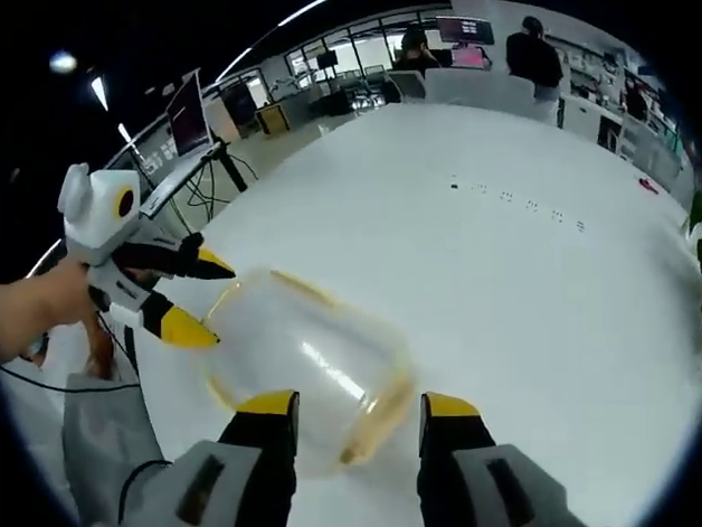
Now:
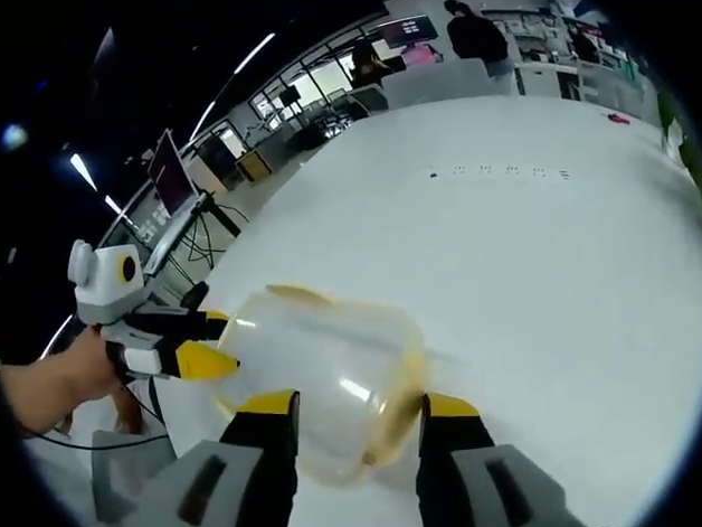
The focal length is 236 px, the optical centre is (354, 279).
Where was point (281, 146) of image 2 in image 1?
[305, 106]
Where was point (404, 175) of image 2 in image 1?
[424, 175]
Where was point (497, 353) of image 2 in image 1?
[469, 383]
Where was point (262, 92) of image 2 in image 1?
[300, 49]
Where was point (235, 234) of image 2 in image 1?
[240, 189]
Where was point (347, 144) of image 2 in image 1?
[372, 126]
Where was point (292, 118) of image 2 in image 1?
[323, 81]
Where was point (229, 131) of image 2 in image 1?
[257, 80]
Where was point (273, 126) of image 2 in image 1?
[302, 85]
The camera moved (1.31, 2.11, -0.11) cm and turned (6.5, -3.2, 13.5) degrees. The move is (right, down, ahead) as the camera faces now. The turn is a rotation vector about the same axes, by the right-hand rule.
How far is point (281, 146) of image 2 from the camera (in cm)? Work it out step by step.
In image 1: (305, 106)
Lens distortion: too large to triangulate
Depth ≈ 374.7 cm
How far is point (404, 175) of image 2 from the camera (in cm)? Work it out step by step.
In image 1: (424, 175)
Lens distortion: too large to triangulate
Depth ≈ 37.1 cm
